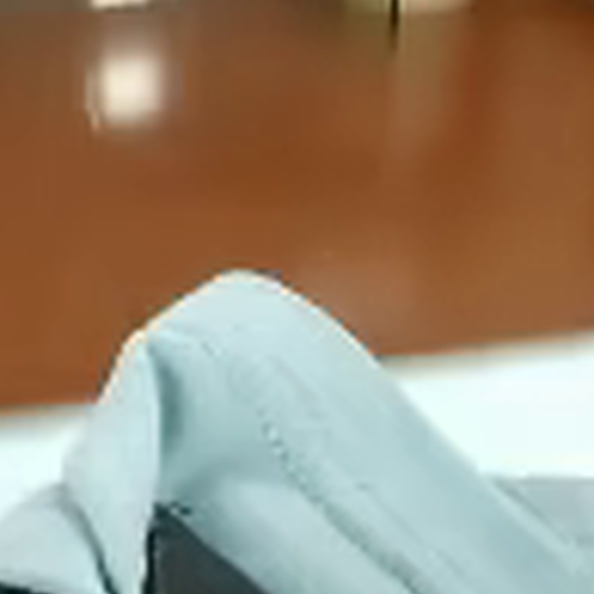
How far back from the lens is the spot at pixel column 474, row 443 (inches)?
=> The depth is 38.3 in.
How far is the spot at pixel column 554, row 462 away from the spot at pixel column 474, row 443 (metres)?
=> Around 0.051 m, point to point.
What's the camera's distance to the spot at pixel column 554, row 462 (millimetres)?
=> It's roughly 964 mm from the lens.
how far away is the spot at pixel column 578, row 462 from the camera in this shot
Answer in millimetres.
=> Roughly 965 mm from the viewpoint.
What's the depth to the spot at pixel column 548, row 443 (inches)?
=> Roughly 38.5 in.
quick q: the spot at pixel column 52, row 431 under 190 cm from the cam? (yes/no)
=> Yes.
